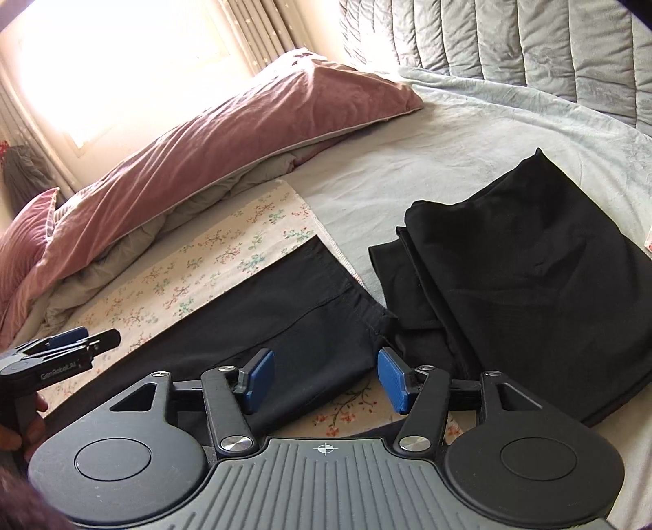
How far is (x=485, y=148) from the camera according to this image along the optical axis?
448 mm

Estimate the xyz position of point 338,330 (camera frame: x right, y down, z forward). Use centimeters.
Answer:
(1.1, 4.8, 30.3)

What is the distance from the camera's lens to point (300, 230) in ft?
1.50

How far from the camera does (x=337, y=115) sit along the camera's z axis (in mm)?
619

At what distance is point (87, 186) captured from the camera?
1.88 meters

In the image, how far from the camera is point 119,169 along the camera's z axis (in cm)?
64.5

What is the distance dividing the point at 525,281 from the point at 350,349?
0.596 feet

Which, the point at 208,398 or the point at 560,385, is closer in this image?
the point at 208,398

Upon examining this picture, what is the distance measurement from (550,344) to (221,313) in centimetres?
37.7

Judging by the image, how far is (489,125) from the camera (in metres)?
0.49

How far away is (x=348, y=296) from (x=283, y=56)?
3.770 feet

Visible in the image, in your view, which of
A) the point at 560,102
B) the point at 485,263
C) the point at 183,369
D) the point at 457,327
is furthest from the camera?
the point at 560,102

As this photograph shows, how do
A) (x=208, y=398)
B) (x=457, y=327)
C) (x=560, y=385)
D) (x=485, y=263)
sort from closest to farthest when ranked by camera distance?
(x=208, y=398), (x=560, y=385), (x=457, y=327), (x=485, y=263)

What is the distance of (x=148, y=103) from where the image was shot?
1.78 meters

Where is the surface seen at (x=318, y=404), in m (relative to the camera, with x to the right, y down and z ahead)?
(-0.009, 0.109, 0.256)

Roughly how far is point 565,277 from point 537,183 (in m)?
0.14

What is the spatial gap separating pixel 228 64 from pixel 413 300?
2.45 metres

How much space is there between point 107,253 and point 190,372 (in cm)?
50.1

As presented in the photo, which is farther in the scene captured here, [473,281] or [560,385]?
[473,281]

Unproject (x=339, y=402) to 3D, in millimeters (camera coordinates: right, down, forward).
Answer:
(10, 108, 257)

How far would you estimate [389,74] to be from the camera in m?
0.92

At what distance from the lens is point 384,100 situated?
0.63 meters
